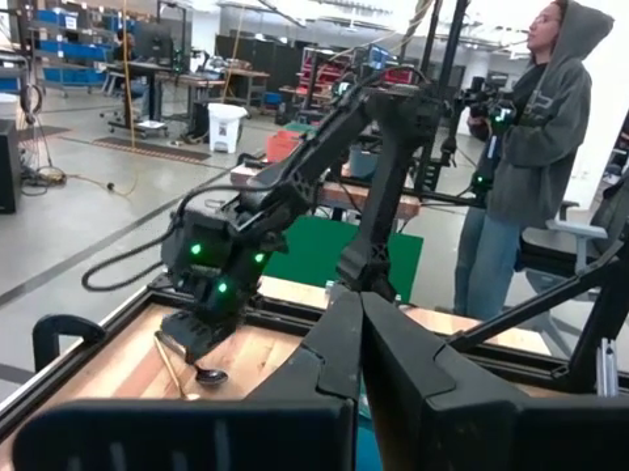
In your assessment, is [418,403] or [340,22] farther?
[340,22]

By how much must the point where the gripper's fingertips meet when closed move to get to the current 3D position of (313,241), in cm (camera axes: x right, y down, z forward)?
(-1.4, 0.4, 161.2)

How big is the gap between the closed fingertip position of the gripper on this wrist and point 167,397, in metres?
0.522

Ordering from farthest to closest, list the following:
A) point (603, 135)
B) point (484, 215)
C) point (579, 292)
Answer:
point (603, 135), point (484, 215), point (579, 292)

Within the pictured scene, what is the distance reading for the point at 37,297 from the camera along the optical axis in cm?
219.8

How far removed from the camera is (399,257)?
157.5 centimetres

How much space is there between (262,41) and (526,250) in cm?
406.0

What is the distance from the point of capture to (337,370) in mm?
65

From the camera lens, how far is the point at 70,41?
16.276 ft

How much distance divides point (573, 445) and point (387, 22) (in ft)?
16.558

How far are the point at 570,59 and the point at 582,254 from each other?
0.904 metres

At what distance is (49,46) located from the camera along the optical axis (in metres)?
4.953

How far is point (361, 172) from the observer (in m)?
1.859

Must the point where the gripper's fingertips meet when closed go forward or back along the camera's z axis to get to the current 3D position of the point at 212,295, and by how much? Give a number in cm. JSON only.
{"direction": "forward", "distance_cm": 41.3}

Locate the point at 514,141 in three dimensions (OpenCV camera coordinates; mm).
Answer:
(694, -325, 1455)

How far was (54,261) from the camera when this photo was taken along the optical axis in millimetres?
2563

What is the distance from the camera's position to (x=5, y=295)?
7.130 ft

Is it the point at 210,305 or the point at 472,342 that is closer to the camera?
the point at 210,305

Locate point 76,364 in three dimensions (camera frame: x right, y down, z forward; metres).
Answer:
(-0.319, 0.174, 0.570)

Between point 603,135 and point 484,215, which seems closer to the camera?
point 484,215

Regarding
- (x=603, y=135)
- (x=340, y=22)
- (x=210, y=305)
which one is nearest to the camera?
(x=210, y=305)

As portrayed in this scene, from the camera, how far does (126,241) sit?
2.937 meters

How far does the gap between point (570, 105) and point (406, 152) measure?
3.490 feet

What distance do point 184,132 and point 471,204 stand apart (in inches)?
184.28

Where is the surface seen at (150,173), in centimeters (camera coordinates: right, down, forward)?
(-171.6, -65.0, 446.3)

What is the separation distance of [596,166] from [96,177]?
4572mm

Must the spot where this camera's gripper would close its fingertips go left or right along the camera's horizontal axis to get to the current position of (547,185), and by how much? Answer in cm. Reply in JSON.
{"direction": "right", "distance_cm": 81.6}
